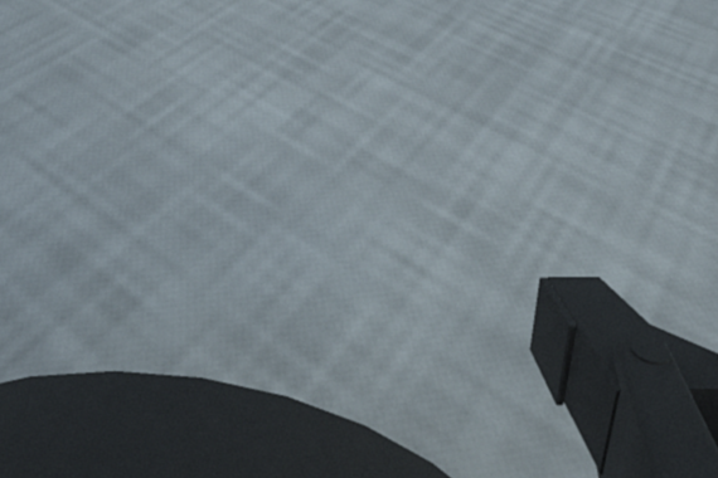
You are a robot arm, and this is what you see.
### Does the extended centerline of the gripper come within 3 centimetres of the surface at (108, 137)? True or false?
False

### If we only count the gripper's forward direction, how far is the surface at (108, 137) from the fingertips? Don't use digits.
Nine centimetres

### find the forward offset of the surface at (257, 229) from the fingertips along the gripper's axis
Don't use digits.
Six centimetres

